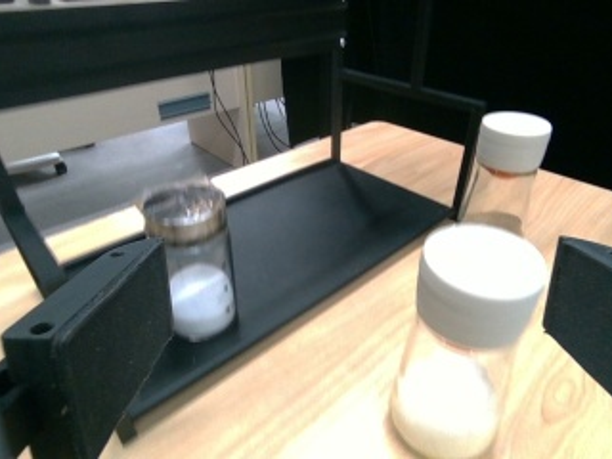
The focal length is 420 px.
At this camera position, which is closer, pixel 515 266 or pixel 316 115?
pixel 515 266

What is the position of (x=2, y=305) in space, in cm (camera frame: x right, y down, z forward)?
(-27.0, 6.7, 36.9)

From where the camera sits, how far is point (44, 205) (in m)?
1.78

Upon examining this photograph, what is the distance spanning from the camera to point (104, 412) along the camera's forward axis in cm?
6.9

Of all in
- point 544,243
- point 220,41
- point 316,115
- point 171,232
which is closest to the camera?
point 171,232

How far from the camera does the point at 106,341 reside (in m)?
0.07

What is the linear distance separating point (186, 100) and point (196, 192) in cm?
155.2

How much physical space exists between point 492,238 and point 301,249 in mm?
233

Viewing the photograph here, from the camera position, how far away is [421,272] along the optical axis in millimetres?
199

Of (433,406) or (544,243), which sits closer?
(433,406)

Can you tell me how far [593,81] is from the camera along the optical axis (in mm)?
663

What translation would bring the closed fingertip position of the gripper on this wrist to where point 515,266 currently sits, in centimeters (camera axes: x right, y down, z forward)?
(8.4, 1.0, 7.5)

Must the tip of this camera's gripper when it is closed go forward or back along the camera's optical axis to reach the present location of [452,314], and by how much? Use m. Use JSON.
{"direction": "forward", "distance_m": 0.073}

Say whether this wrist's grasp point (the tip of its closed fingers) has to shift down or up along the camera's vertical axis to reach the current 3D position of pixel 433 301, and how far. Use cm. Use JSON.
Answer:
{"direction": "down", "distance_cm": 2.7}

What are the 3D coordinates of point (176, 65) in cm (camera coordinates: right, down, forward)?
(-11.6, -14.7, 37.1)

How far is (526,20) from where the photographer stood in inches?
28.89

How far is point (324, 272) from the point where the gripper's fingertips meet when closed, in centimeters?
27.7

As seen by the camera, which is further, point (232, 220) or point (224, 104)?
point (224, 104)

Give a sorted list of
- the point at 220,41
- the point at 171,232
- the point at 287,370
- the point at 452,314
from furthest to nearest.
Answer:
1. the point at 220,41
2. the point at 287,370
3. the point at 171,232
4. the point at 452,314

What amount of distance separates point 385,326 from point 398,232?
0.13 meters

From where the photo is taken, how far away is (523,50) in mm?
752

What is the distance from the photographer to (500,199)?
1.233ft

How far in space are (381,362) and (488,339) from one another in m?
0.14

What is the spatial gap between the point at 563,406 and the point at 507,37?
0.72 metres

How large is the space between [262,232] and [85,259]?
0.568ft

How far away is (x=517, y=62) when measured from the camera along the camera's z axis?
0.77 meters

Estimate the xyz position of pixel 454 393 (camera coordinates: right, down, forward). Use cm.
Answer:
(7.9, 8.7, 21.8)
